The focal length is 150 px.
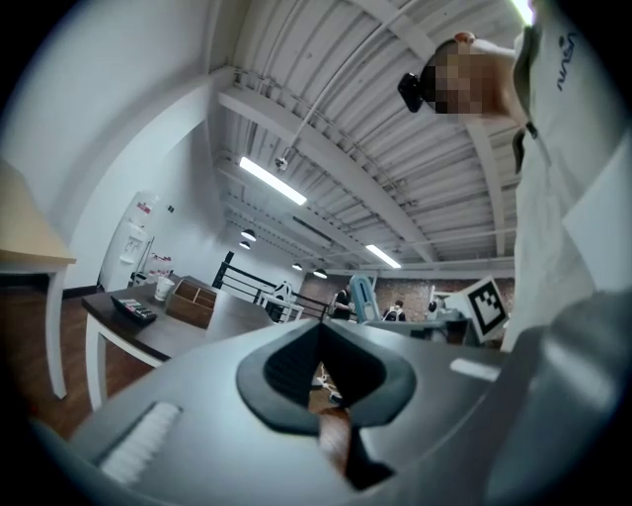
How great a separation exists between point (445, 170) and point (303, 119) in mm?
1958

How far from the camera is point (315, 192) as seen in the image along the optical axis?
2.917 m

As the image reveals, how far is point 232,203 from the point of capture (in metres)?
4.358

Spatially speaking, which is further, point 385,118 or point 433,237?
point 433,237

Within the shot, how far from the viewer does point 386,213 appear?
7.373 ft

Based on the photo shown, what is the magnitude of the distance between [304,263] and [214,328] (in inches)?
212.32

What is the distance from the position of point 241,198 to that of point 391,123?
4.504m

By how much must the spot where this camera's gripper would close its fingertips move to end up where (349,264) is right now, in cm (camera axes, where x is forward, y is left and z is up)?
(532.6, -120.2, -49.4)

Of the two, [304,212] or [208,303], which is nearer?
[208,303]

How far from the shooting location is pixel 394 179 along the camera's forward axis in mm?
1956

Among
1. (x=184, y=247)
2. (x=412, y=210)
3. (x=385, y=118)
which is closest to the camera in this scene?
(x=385, y=118)

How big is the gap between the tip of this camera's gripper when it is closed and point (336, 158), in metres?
2.079

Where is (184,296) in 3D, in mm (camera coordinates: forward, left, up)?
(541, 616, -221)

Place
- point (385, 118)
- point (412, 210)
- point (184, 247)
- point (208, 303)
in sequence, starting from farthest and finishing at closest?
1. point (184, 247)
2. point (412, 210)
3. point (385, 118)
4. point (208, 303)

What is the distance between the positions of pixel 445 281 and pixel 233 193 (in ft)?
21.388

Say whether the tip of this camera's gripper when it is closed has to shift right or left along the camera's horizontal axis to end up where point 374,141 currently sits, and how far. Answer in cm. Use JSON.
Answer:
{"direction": "right", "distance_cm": 71.9}

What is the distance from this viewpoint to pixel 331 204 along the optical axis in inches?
123.06

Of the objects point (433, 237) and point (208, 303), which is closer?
point (208, 303)

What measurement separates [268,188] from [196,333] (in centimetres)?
328.9

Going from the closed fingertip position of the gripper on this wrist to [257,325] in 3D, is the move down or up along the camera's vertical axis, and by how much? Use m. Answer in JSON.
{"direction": "down", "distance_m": 0.398}

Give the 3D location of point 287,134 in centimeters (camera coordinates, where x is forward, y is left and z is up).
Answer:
(148.0, 33.7, 135.0)

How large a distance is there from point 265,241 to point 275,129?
4591mm

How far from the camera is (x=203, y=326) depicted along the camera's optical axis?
1.533ft

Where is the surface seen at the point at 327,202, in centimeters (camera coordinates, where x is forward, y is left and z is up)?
(310.9, -23.3, 102.4)

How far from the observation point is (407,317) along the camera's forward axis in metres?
3.382

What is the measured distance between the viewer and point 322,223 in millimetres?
3784

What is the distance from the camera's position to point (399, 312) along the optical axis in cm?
295.7
